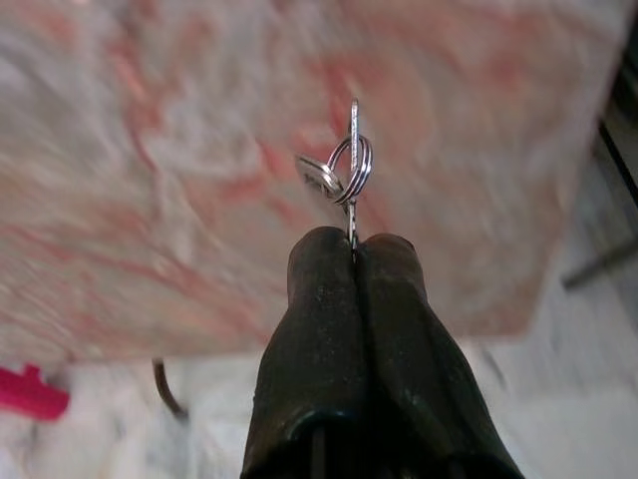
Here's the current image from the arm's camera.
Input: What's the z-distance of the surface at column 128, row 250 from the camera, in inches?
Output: 16.5 in
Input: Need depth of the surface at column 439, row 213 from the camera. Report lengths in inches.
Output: 14.1 in
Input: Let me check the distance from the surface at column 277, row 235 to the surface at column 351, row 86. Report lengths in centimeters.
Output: 17.2 cm
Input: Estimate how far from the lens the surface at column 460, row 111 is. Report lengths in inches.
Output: 10.7 in
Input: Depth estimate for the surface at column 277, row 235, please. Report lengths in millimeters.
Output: 387 mm
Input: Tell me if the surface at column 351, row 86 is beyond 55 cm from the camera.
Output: No
